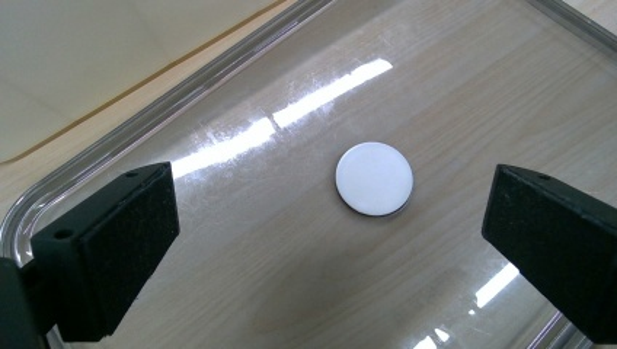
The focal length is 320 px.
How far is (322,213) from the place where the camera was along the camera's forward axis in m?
0.148

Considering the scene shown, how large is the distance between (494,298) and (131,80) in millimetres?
201

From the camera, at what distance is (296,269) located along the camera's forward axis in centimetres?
14.1

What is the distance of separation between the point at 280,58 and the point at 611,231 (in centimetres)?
15.5

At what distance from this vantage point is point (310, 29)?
18.0 cm

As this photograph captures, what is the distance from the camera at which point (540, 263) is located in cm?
7.5

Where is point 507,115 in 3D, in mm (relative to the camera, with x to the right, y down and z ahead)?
(101, -30, 160)

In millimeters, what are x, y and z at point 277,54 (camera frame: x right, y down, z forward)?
(-17, -67, 175)

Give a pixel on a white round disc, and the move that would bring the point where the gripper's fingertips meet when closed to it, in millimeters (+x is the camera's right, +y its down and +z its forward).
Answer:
(374, 179), offset (21, 0, 35)

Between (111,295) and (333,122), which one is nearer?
(111,295)

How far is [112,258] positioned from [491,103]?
17.5 cm

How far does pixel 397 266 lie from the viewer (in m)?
0.140

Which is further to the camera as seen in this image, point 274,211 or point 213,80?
point 213,80

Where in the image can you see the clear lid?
(182,93)

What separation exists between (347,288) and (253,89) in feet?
0.363

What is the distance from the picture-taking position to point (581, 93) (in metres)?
0.162

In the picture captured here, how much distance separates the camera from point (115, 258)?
0.062 metres

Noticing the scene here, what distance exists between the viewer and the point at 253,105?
0.545ft

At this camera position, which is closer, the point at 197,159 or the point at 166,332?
the point at 166,332
